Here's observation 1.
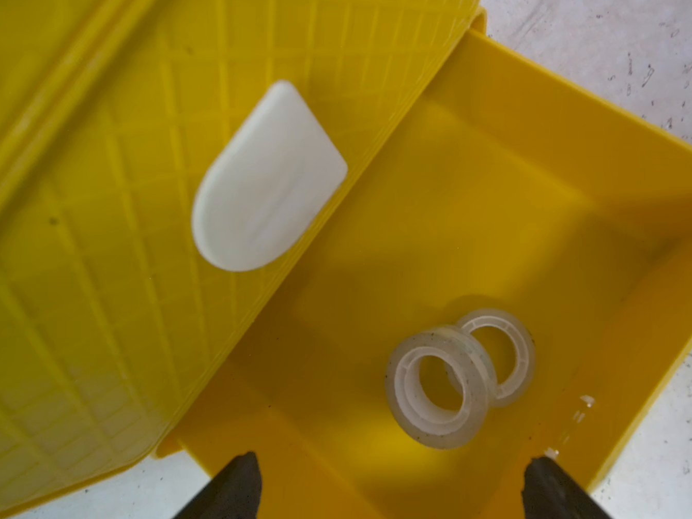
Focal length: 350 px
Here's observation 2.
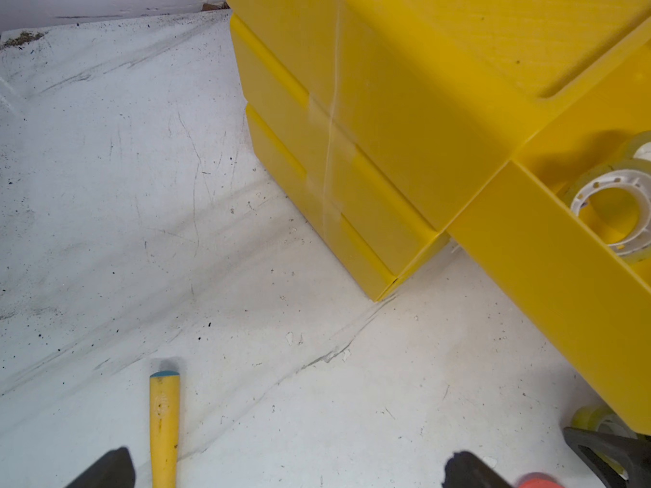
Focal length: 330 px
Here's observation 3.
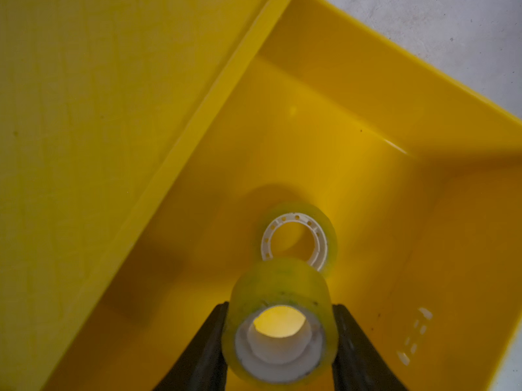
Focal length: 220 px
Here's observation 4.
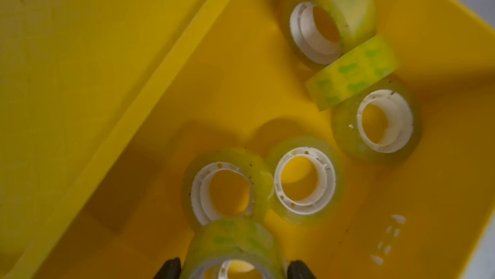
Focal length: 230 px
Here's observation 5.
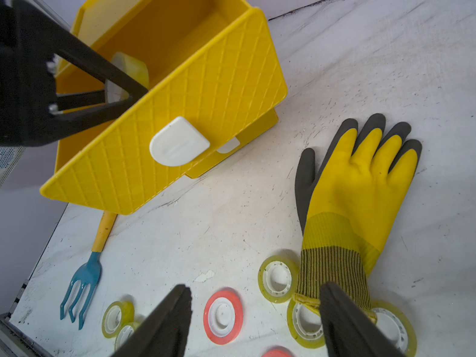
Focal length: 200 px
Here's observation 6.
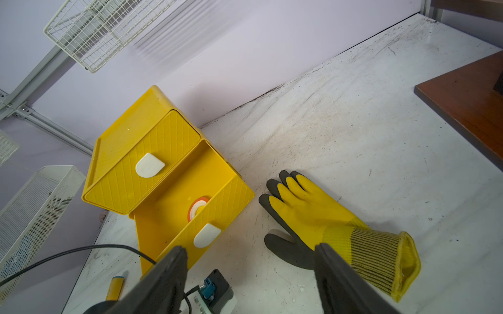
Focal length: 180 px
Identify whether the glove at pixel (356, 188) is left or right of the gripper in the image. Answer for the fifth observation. right
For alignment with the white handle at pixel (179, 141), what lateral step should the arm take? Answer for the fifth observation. left 2.1 inches
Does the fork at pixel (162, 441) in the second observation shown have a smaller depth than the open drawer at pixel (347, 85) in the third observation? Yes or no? no
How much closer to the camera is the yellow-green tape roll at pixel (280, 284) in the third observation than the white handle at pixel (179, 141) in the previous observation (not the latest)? 2.7 inches
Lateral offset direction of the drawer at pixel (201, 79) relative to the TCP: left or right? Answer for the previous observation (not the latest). left
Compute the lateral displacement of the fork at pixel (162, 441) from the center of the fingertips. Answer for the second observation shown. left 4.3 inches
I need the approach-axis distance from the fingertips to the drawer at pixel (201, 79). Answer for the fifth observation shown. 3.0 inches
